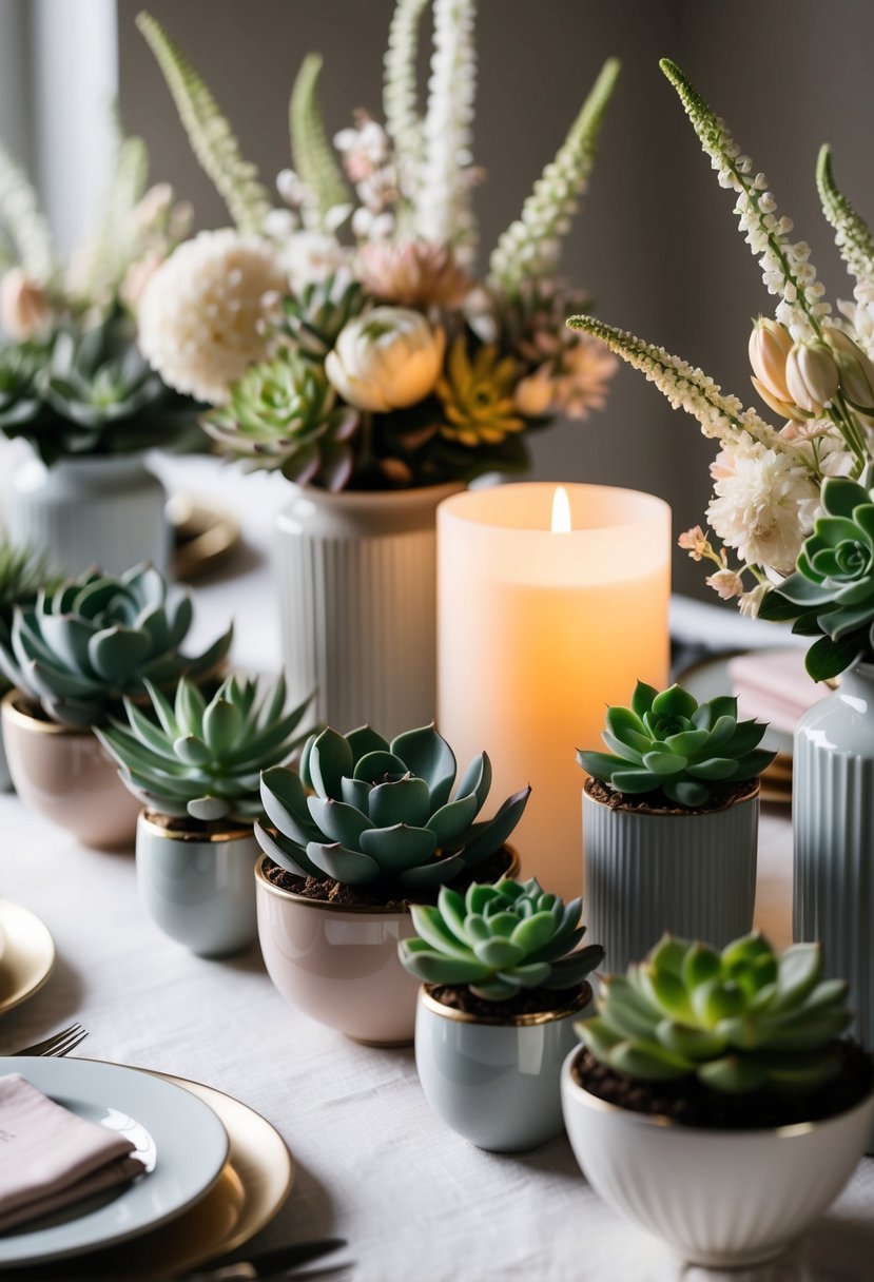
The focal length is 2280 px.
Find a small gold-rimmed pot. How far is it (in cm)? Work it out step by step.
Pixel: (343, 959)
Endpoints: (257, 908), (414, 1005)
Apparent size = sqrt((414 - 257)^2 + (1005 - 908)^2) = 185 px
Real size: about 7.8 cm
Distance = focal length * real size / apparent size = 2280 * 7.8 / 185 = 96.1 cm
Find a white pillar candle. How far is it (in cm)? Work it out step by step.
Pixel: (548, 640)
Endpoints: (525, 874), (560, 490)
Apparent size = sqrt((560 - 525)^2 + (874 - 490)^2) = 386 px
Real size: about 18.4 cm
Distance = focal length * real size / apparent size = 2280 * 18.4 / 386 = 108.7 cm
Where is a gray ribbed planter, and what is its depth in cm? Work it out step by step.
Pixel: (838, 837)
Endpoints: (846, 672), (869, 1049)
Apparent size = sqrt((869 - 846)^2 + (1049 - 672)^2) = 378 px
Real size: about 15.0 cm
Distance = focal length * real size / apparent size = 2280 * 15.0 / 378 = 90.5 cm
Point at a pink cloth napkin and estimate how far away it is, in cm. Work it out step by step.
Pixel: (774, 686)
Endpoints: (729, 666), (814, 702)
Apparent size = sqrt((814 - 729)^2 + (702 - 666)^2) = 92 px
Real size: about 4.9 cm
Distance = focal length * real size / apparent size = 2280 * 4.9 / 92 = 121.4 cm
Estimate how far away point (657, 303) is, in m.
1.553
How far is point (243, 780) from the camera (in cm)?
105.1
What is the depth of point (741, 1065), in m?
0.793
